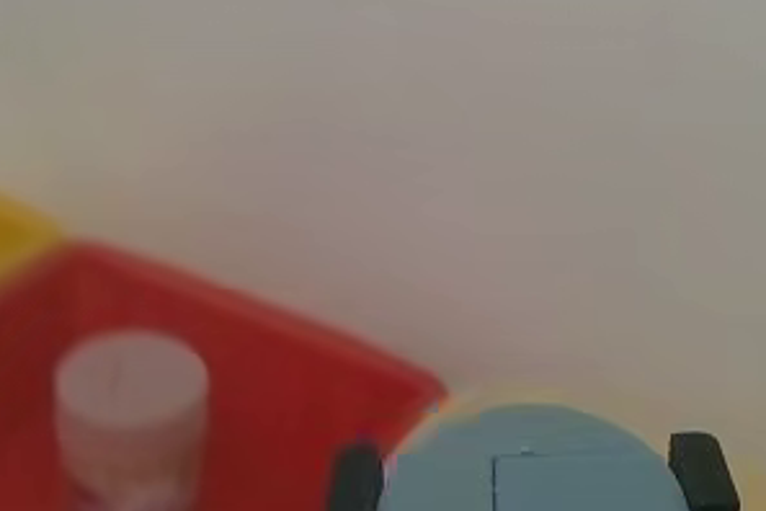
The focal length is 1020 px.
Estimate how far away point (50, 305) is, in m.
0.420
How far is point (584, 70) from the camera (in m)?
0.412
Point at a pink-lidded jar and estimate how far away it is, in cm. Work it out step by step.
Location: (132, 388)
Opposite edges: (63, 458), (199, 458)
Apparent size = 199 - 63 = 136 px
True size: about 4.4 cm
Depth = focal length * true size / apparent size = 1020 * 4.4 / 136 = 33.0 cm
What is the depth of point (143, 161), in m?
0.506
